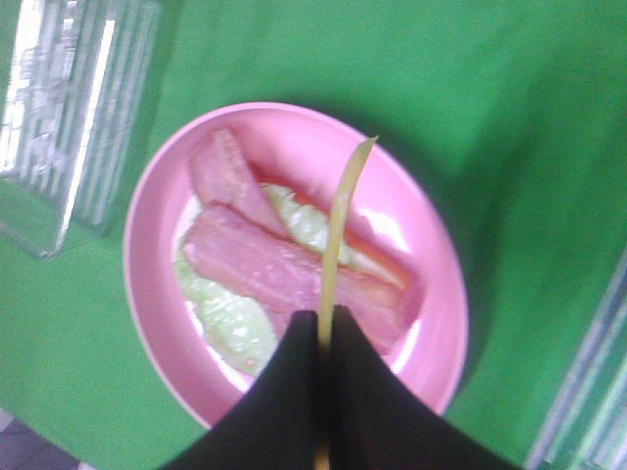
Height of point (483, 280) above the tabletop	0.0 cm.
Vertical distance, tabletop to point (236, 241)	3.3 cm.
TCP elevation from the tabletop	16.0 cm.
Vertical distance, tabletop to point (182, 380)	2.6 cm.
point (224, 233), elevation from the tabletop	3.3 cm.
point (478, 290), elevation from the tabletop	0.0 cm.
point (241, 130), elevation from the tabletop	1.8 cm.
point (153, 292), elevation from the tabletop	2.1 cm.
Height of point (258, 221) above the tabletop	3.2 cm.
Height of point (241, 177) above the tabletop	3.1 cm.
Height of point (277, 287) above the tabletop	3.4 cm.
